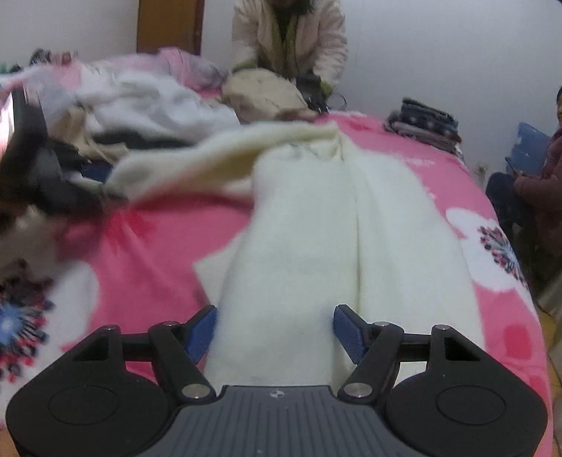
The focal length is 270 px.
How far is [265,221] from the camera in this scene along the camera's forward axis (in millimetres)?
187

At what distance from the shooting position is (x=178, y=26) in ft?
5.881

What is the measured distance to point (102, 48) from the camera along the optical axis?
172.4 cm

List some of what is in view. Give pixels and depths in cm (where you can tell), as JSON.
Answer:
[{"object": "beige garment", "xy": [264, 93], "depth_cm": 63.3}, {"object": "blanket", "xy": [156, 242], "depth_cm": 26.2}, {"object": "maroon coat", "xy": [551, 182]}, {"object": "pale padded jacket", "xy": [290, 29], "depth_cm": 90.7}]

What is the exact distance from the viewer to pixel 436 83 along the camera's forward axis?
4.356 feet

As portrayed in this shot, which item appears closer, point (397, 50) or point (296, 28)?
point (296, 28)

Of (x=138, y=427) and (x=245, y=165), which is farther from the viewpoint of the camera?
(x=245, y=165)

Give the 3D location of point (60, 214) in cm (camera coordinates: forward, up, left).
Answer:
(19.7, 1.6, 20.2)

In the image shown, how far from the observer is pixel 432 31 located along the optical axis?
1167 millimetres

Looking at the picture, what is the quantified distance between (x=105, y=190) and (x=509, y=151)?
1981mm

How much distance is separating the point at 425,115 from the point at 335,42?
48.7 centimetres

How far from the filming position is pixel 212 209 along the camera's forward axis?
32.4cm

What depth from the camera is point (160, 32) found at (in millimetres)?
1870

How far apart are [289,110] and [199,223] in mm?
478

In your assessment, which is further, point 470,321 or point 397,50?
point 397,50

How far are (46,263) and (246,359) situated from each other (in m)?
0.246

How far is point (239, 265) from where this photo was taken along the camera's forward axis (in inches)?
6.18

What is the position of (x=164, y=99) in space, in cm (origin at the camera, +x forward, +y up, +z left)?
(39.8, 21.6, 19.1)
